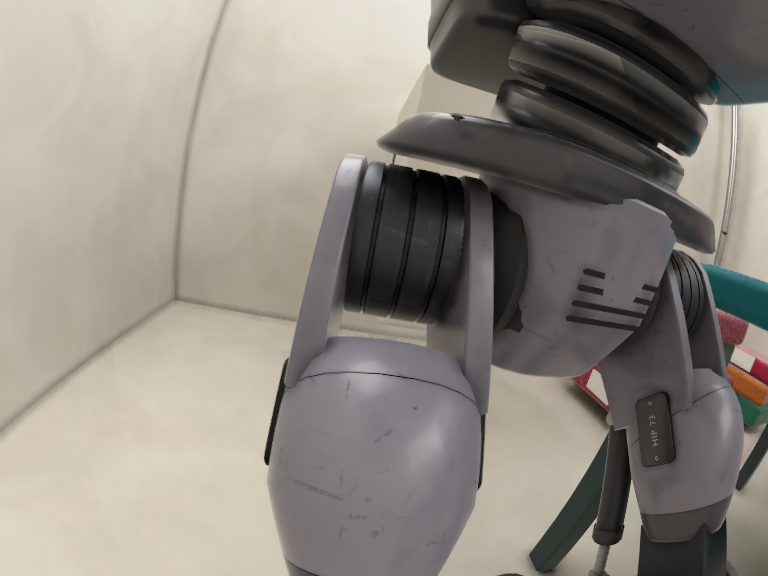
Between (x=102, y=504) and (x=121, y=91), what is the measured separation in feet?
4.149

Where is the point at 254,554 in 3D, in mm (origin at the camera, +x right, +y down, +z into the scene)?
(-261, 537, 523)

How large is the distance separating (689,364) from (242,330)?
5.302 ft

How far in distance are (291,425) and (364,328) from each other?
1664 mm

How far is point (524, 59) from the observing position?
0.629ft

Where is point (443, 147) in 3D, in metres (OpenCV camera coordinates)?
(0.034, -0.080, 0.185)

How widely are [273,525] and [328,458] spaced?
0.690 metres

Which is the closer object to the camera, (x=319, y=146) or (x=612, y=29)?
(x=612, y=29)

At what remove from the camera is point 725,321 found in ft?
2.689

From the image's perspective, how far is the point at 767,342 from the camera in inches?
54.56

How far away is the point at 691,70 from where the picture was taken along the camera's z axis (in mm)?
137

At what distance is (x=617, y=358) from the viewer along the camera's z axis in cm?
28.9

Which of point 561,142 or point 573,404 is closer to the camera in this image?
point 561,142

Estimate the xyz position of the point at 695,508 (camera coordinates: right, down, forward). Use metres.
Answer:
(0.260, 0.184, 0.163)

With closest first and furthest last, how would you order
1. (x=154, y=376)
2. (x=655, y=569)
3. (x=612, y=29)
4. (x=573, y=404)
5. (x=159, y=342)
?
1. (x=612, y=29)
2. (x=655, y=569)
3. (x=154, y=376)
4. (x=159, y=342)
5. (x=573, y=404)

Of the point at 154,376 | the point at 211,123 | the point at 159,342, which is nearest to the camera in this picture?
the point at 154,376

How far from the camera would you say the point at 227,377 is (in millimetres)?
1134

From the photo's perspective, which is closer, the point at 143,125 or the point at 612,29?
the point at 612,29

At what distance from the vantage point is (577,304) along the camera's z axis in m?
0.202

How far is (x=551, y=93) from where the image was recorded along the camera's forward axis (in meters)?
0.198

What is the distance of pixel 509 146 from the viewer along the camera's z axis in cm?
17.4

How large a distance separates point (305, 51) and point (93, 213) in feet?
3.978

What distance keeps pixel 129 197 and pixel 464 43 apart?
1380mm
